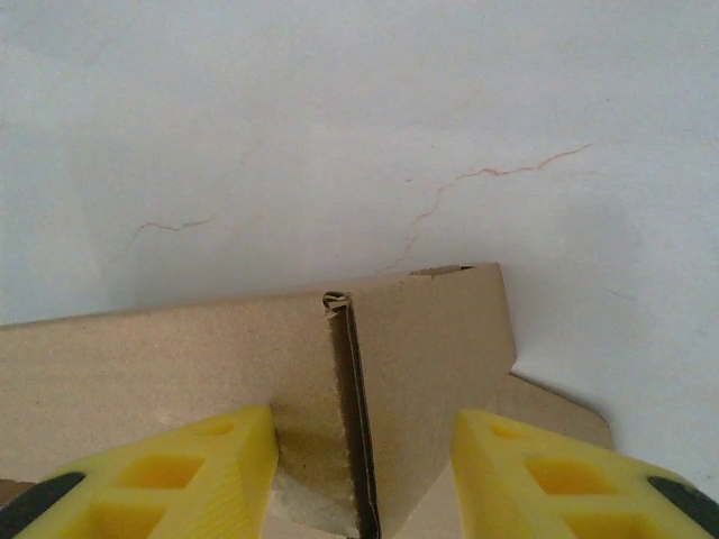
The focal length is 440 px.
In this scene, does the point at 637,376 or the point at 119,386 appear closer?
the point at 119,386

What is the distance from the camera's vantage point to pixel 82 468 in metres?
0.07

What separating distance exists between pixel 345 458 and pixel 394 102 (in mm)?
194

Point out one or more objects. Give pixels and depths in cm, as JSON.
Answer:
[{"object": "paper box", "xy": [170, 348], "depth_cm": 12.1}, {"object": "table", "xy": [337, 112], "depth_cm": 25.1}]

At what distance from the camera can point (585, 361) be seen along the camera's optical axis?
0.20 meters

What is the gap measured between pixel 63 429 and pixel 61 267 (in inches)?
11.48

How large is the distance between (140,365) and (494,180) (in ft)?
0.57

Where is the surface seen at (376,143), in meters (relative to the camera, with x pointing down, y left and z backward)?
(-0.069, -0.011, -0.242)

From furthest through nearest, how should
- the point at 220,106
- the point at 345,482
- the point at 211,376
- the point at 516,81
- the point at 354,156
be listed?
1. the point at 220,106
2. the point at 354,156
3. the point at 516,81
4. the point at 211,376
5. the point at 345,482

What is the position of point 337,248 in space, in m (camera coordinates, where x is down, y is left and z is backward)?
(-0.012, 0.012, -0.259)

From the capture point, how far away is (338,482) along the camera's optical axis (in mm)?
92

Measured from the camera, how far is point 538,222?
209 mm

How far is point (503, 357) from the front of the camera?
202 millimetres

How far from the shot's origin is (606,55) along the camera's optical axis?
7.50 inches

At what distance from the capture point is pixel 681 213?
0.18m

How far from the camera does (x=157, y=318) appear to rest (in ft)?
0.40

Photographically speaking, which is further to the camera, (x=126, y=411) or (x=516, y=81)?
(x=516, y=81)

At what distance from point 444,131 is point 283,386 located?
16.9 cm
